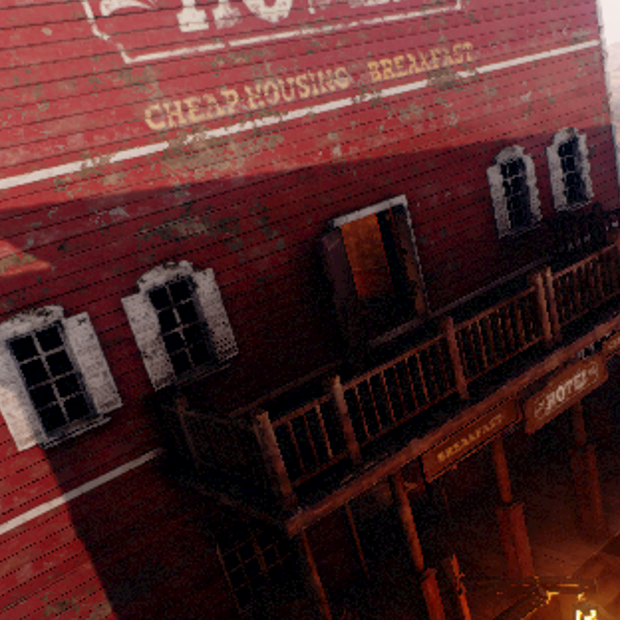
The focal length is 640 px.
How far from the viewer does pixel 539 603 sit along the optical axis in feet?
22.7

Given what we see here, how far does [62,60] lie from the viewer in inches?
333

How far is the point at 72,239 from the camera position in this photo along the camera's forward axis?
841 centimetres

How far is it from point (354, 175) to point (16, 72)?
543 centimetres

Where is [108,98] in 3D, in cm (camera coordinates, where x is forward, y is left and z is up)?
(880, 270, 272)

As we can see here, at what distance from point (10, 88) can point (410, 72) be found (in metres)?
6.92

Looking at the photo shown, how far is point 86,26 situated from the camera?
867 cm

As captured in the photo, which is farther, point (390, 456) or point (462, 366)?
point (462, 366)

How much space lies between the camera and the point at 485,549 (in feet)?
36.9

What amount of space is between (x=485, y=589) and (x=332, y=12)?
905 centimetres

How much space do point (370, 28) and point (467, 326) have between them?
19.6 feet

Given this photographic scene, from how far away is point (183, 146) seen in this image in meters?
9.43

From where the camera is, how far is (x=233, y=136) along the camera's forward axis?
32.6 feet

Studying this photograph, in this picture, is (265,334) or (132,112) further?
(265,334)

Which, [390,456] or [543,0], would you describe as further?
[543,0]

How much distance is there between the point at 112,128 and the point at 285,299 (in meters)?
3.55

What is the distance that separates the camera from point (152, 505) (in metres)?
8.88

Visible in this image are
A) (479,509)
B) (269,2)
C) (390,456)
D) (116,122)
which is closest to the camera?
(390,456)

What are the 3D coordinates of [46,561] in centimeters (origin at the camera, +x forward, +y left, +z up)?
(795, 355, -339)

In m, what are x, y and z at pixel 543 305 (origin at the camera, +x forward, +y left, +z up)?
(9.20, -3.23, -0.01)

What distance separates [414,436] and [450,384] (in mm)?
1053

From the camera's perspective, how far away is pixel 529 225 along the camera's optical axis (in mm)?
14131

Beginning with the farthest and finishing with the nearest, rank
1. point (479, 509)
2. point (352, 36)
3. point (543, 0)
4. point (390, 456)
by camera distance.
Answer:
point (543, 0) → point (479, 509) → point (352, 36) → point (390, 456)
